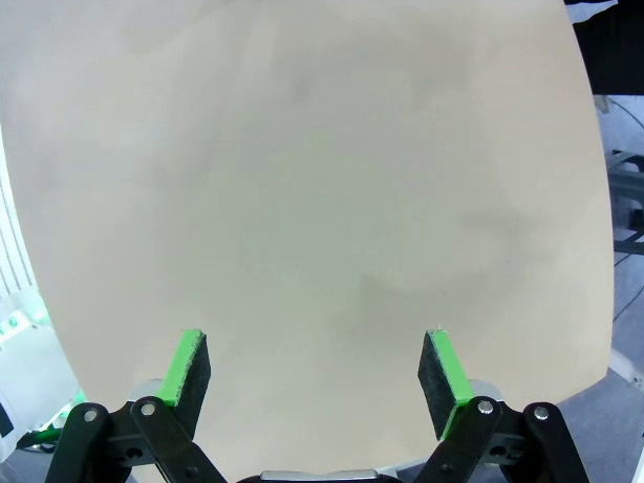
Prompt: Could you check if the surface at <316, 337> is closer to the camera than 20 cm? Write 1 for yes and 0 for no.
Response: 0

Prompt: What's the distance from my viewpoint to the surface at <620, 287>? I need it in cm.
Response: 128.0 cm.

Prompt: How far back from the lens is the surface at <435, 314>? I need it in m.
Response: 0.332 m.

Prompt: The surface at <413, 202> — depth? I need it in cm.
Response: 31.2 cm.

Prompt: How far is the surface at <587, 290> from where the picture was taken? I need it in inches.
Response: 13.2 in.

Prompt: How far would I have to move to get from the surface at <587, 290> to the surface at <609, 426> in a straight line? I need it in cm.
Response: 194.8 cm.

